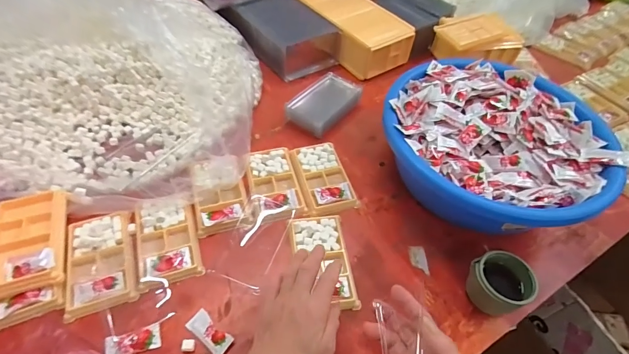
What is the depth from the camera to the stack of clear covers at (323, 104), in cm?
65.2
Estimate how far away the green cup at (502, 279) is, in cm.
43.3
